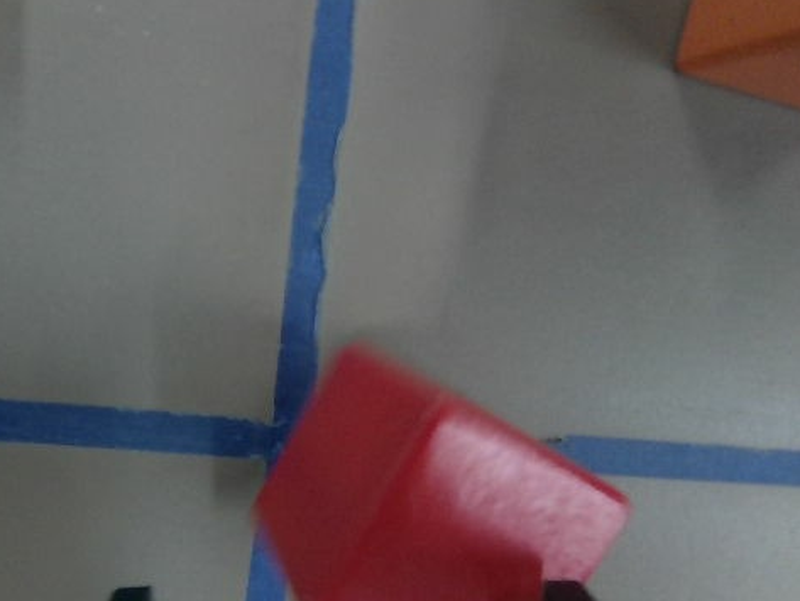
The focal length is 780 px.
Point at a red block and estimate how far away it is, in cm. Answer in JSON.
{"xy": [418, 520], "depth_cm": 14.5}
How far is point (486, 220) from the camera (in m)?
0.190
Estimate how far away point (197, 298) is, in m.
0.184
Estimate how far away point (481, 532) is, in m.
0.148
